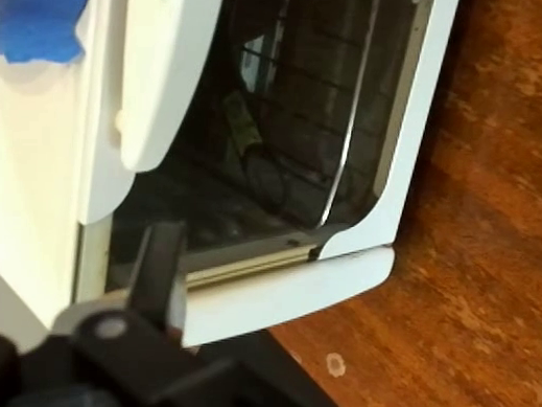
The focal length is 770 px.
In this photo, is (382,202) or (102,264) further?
(382,202)

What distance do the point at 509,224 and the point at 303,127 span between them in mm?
107

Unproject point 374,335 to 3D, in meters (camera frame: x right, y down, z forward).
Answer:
(0.058, 0.074, 0.438)

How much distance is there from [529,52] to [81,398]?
0.289 meters

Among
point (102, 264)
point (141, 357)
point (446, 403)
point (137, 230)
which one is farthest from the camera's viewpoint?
point (446, 403)

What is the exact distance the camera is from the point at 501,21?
352 mm

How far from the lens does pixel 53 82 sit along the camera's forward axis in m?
0.255

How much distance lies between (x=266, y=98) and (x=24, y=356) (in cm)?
27.6

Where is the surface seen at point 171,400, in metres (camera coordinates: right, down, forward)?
(-0.012, 0.023, 0.092)

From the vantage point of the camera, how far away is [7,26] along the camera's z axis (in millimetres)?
222

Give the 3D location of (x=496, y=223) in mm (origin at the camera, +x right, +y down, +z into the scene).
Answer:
(107, 9, 370)

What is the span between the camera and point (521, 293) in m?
0.366

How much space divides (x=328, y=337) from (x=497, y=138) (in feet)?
0.549

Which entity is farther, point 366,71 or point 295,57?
point 295,57

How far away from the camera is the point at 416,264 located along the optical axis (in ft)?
1.343

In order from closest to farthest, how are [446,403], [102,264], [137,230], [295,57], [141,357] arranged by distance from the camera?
1. [141,357]
2. [102,264]
3. [137,230]
4. [295,57]
5. [446,403]

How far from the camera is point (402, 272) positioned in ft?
1.370

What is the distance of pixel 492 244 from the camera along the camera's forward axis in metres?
0.373

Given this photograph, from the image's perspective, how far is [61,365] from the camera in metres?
0.114

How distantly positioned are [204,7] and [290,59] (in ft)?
0.504

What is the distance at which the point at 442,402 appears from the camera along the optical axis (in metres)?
0.410

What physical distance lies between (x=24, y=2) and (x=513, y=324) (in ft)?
0.876
